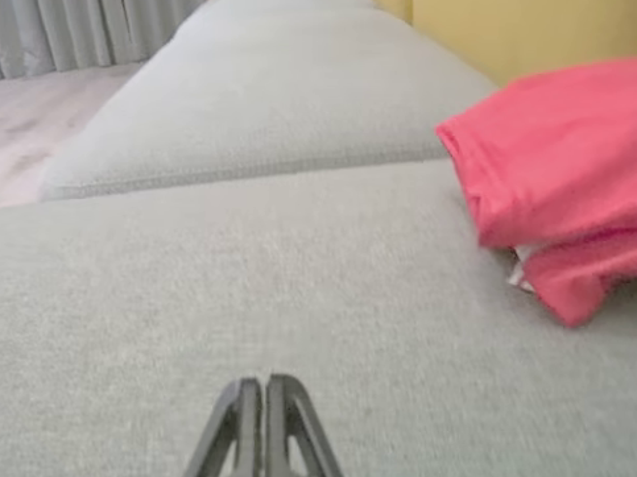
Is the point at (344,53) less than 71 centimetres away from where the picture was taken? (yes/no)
No
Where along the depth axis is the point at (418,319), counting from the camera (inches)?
10.8 inches
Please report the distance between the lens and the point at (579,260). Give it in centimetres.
26.9 centimetres
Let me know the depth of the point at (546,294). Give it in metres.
0.268 metres
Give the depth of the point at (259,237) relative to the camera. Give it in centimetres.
36.0 centimetres
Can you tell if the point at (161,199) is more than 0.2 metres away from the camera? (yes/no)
Yes
